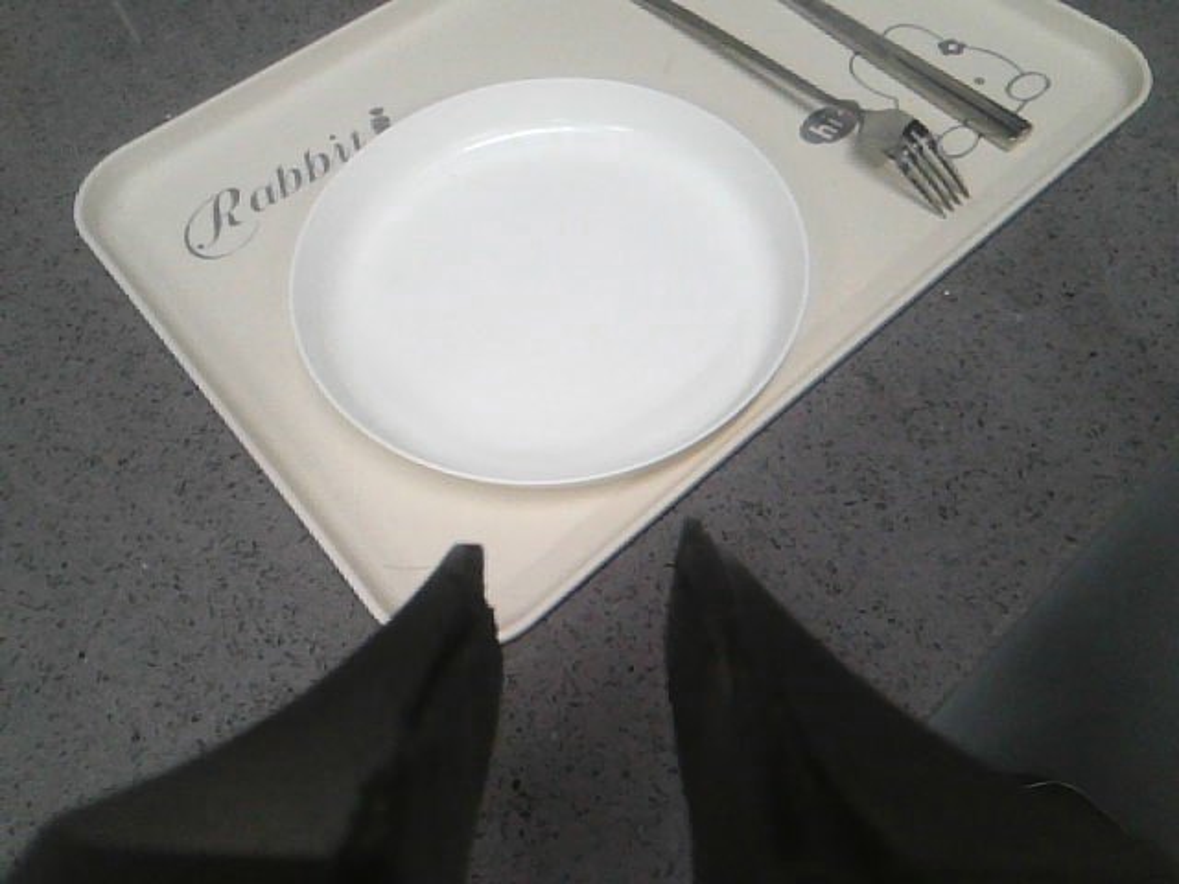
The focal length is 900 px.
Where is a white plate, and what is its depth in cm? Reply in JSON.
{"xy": [549, 277], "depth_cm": 34.0}
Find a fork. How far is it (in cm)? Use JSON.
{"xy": [890, 137], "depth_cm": 34.9}
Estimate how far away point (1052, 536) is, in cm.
28.2
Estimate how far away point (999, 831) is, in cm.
6.3
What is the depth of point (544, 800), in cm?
24.9
